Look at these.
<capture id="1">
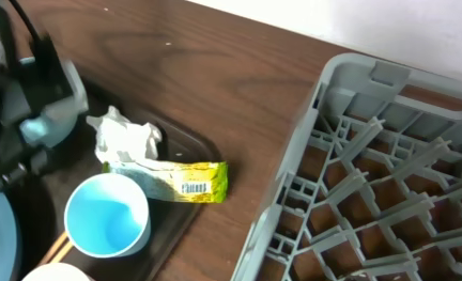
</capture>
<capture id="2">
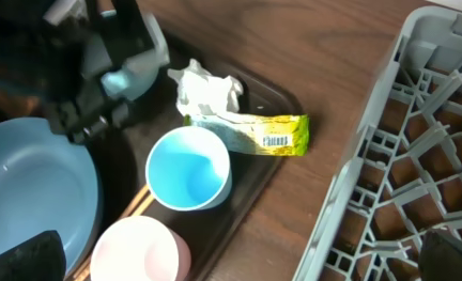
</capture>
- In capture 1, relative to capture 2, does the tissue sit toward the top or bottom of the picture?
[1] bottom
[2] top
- [1] bottom
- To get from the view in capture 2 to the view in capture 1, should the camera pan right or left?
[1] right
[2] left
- [1] right
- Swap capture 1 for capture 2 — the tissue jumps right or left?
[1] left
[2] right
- [2] right
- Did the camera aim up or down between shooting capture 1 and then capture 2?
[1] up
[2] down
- [2] down
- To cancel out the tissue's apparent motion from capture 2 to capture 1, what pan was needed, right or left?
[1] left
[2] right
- [1] left
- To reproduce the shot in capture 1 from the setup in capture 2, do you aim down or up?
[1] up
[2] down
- [1] up
